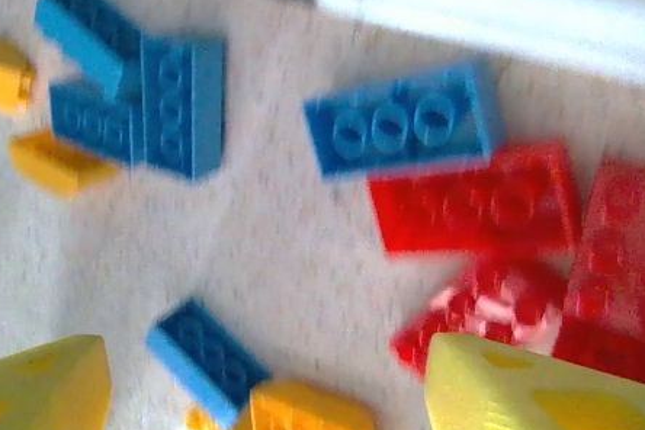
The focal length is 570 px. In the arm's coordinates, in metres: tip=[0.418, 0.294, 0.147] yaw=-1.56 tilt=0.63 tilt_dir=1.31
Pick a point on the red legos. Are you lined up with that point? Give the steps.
Red legos: at (546, 247)
Where the gripper would land, going straight down: (469, 171)
Gap right in the image ≈ 0.025 m
Gap up in the image ≈ -0.020 m
Image right, in the arm's axes = (cos(yaw), sin(yaw)) = (cos(-1.56), sin(-1.56)) = (0.011, -1.000)
Image up, in the arm's axes = (-sin(yaw), cos(yaw)) = (1.000, 0.011)
Move = gap right * image right + gap up * image up = 0.025 * (0.011, -1.000) + (-0.020) * (1.000, 0.011) = (-0.020, -0.025) m
Target = tip + move = (0.418, 0.294) + (-0.020, -0.025) = (0.398, 0.269) m
Distance to move = sqrt((-0.020)^2 + (-0.025)^2) = 0.032 m
Lined up (within 0.02 m)? 0.032 >= 0.02, so no
